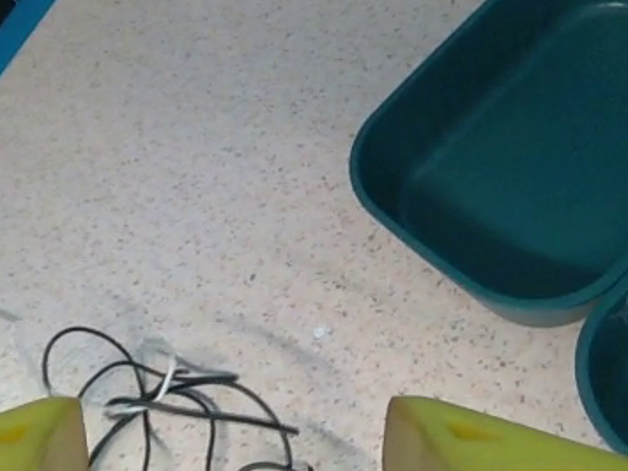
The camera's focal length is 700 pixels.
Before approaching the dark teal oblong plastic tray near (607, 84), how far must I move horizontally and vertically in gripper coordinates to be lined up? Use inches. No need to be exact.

You'd move 9 inches to the right and 3 inches down.

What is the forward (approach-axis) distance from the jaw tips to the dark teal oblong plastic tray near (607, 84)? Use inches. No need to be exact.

Around 14 inches to go.

